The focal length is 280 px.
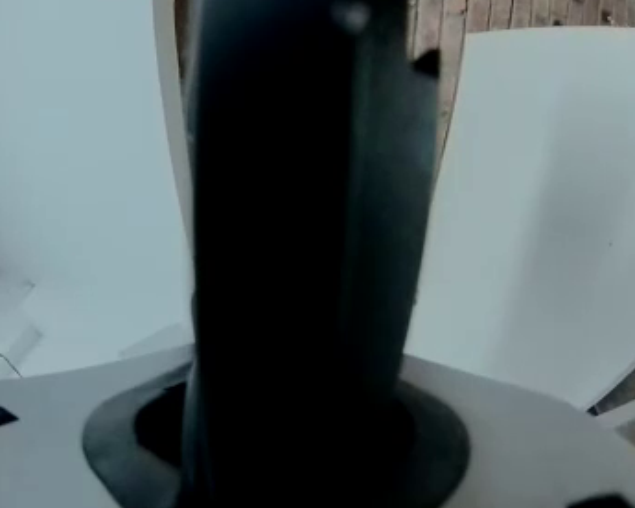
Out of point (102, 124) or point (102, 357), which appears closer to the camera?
point (102, 124)

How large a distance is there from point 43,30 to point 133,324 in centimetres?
44.8

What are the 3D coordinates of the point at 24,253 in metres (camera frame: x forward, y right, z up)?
(0.298, -0.444, -0.023)

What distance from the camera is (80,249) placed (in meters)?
0.318

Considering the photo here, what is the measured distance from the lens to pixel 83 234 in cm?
31.1

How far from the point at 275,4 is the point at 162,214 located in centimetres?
35.3

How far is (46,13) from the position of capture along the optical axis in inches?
6.47

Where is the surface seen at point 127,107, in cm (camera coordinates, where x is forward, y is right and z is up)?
(25.6, -22.7, 16.9)

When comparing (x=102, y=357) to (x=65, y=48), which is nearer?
(x=65, y=48)

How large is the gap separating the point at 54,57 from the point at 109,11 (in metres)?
0.094

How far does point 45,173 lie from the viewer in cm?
25.9

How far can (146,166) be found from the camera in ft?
0.969

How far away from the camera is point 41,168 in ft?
0.835

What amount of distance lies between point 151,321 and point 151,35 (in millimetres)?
408

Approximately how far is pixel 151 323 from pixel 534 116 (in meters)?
0.699

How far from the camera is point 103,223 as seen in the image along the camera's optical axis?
31.2 cm

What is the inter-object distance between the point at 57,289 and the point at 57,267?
43 mm

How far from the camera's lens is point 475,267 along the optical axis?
474mm

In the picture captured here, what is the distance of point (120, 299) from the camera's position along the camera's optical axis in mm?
367

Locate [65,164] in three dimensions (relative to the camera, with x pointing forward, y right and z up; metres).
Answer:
(0.263, -0.327, 0.103)
